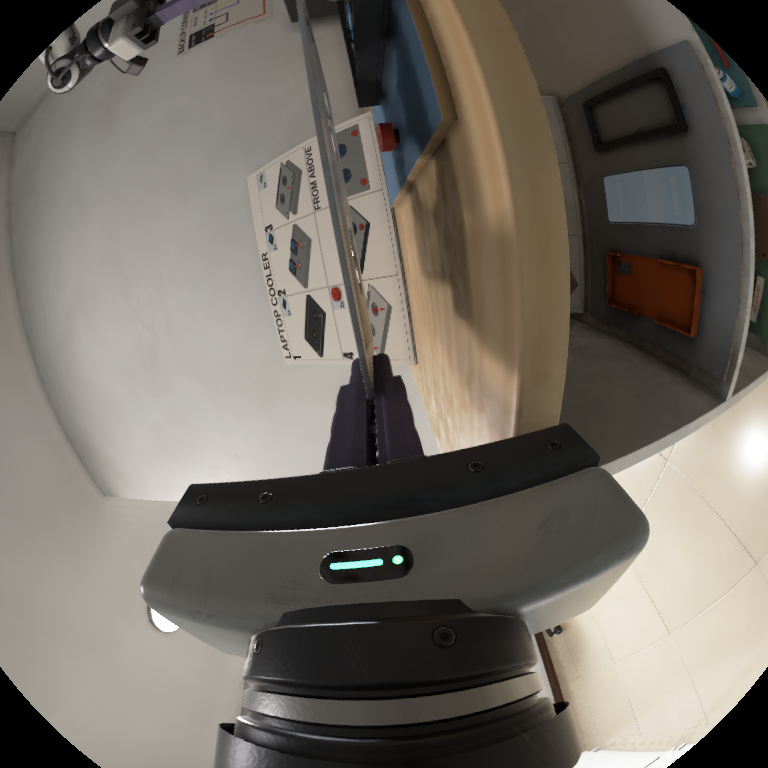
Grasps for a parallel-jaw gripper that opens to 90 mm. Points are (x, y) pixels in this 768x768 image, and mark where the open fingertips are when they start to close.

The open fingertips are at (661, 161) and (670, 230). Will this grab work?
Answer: Yes

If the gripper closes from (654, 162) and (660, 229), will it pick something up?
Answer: Yes

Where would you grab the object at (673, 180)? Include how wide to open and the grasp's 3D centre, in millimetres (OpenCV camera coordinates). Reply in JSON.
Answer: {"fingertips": [[663, 161], [671, 230]], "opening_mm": 90, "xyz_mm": [340, -225, 164]}

